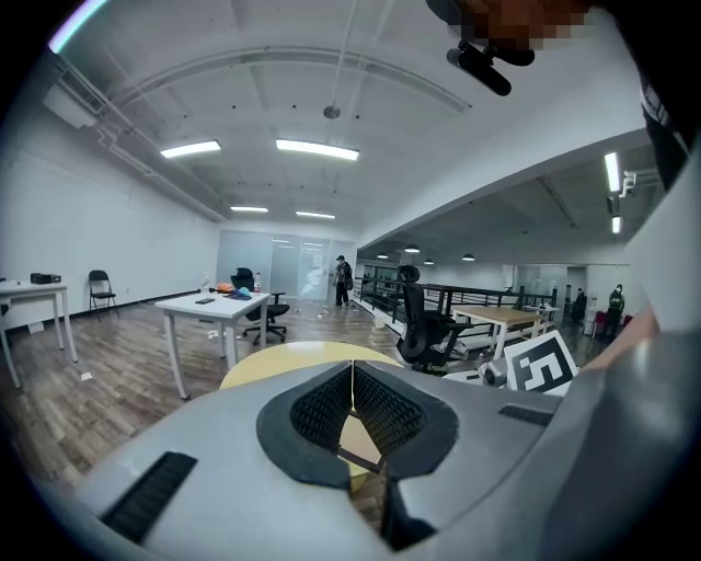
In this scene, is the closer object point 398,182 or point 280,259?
point 398,182

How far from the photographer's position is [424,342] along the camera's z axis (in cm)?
122.6

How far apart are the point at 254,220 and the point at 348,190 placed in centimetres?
370.2

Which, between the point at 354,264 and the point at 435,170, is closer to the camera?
the point at 435,170

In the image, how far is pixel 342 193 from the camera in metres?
5.000

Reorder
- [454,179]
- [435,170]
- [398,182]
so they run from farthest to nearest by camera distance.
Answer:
[398,182]
[435,170]
[454,179]

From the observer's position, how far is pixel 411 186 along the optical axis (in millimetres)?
2872

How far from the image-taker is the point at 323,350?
2.279 feet

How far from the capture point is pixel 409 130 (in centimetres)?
222.1

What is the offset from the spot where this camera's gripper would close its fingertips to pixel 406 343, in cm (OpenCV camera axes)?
(49.2, 51.0, 126.4)

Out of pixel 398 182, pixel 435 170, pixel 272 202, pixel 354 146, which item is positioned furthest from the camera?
pixel 272 202

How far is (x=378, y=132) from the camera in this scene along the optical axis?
2376mm

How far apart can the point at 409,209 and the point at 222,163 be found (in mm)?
4844

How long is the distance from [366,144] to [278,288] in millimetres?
5215

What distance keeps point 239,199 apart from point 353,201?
14.136 feet

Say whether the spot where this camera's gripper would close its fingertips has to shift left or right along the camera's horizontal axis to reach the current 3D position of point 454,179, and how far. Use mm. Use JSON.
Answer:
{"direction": "right", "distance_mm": 1392}

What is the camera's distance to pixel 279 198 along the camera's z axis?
17.778 ft

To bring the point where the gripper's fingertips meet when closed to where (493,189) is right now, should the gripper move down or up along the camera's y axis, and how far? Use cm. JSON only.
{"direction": "up", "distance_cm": 107.5}

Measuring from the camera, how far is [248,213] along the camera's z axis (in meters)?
5.466

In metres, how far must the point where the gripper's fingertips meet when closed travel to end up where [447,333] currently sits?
1.472

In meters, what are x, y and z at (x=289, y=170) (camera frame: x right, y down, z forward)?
(-1.620, -2.935, 3.805)

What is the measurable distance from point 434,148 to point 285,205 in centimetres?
532.6

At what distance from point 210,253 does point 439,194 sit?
7.039m

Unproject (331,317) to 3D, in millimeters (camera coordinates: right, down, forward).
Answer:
(-461, 895, 3911)

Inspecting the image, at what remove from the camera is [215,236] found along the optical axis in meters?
5.124

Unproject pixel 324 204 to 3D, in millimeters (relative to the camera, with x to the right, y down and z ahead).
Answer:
(-944, -2789, 5733)

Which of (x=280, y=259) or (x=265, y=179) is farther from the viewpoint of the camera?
(x=280, y=259)
